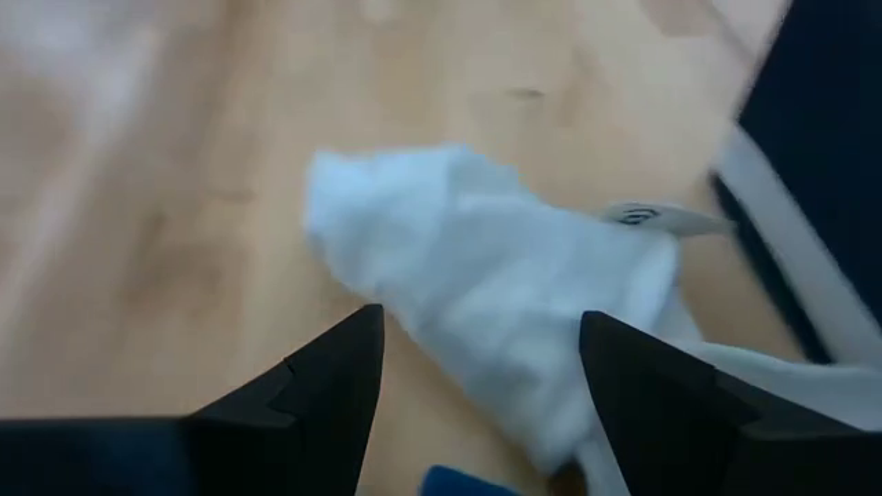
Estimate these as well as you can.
fingertips to the white garment at (513, 303) along approach axis	1.8 cm
gripper lateral delta to the white garment at (513, 303)	0.9 cm to the right
